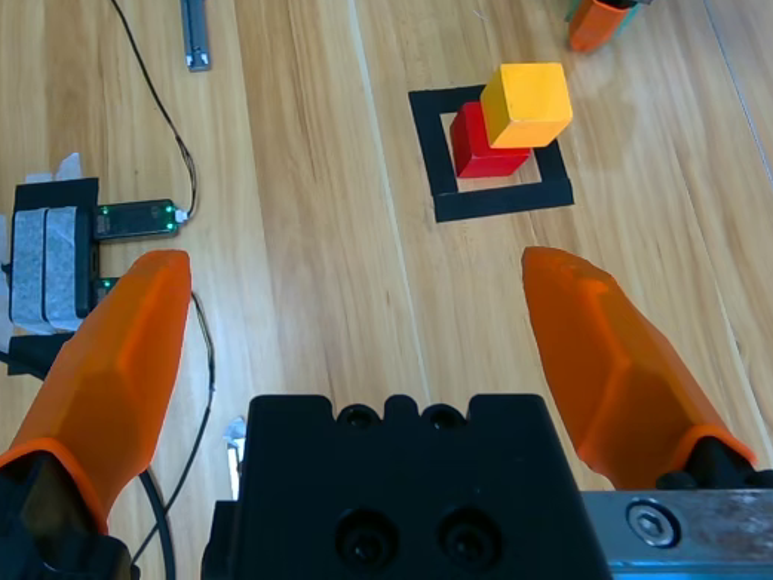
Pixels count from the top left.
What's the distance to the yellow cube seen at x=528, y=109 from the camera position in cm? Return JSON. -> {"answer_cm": 34.2}
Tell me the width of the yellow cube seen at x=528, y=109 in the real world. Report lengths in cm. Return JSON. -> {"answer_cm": 5.3}
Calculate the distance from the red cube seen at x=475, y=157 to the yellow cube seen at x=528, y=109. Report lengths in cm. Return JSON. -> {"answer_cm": 5.2}
